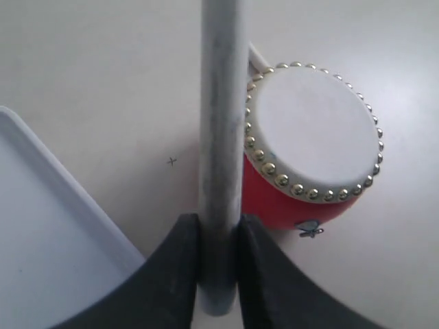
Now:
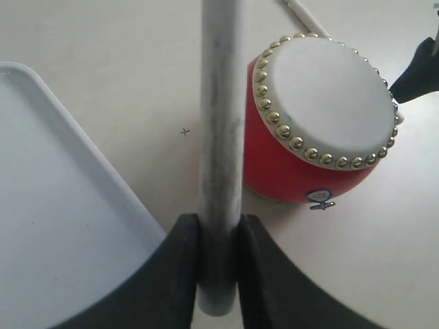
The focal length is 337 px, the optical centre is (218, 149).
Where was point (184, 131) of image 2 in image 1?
[171, 160]
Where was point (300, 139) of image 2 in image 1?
[286, 176]
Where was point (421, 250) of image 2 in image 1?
[410, 263]
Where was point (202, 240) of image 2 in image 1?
on the gripper
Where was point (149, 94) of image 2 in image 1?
[134, 125]
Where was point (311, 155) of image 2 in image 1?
[297, 191]
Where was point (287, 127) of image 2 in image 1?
[272, 165]
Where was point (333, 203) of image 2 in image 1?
[321, 231]
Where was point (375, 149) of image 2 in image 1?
[360, 180]
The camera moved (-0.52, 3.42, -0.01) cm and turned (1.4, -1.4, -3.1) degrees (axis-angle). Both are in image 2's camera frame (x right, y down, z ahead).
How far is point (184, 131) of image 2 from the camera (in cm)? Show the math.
Match in image 1: (171, 160)
Lens distortion: small
With the camera's turn undone = (171, 160) rotated by (-1.4, 1.4, 3.1) degrees = (179, 166)
Disparity in y = 166 - 131 = 35 px
Pixels from centre = 166 - 149 = 17 px
Depth = (focal length · move down - pixels from centre · move ahead) / disparity = (337 · 3.42 - 17 · (-0.01)) / 35 = (1152.54 - (-0.17)) / 35 = 1152.71 / 35 = 32.9 cm
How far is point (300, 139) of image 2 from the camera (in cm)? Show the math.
Match in image 1: (286, 176)
Lens distortion: small
With the camera's turn undone = (286, 176) rotated by (-1.4, 1.4, 3.1) degrees = (293, 188)
Disparity in y = 188 - 139 = 49 px
Pixels from centre = 188 - 149 = 39 px
Depth = (focal length · move down - pixels from centre · move ahead) / disparity = (337 · 3.42 - 39 · (-0.01)) / 49 = (1152.54 - (-0.39)) / 49 = 1152.93 / 49 = 23.5 cm
